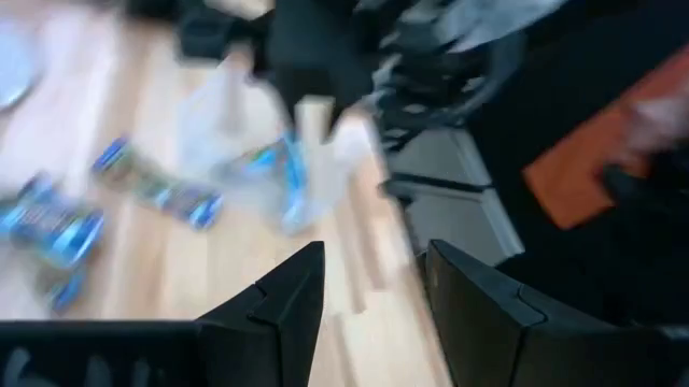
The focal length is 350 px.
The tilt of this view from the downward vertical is 45 deg.
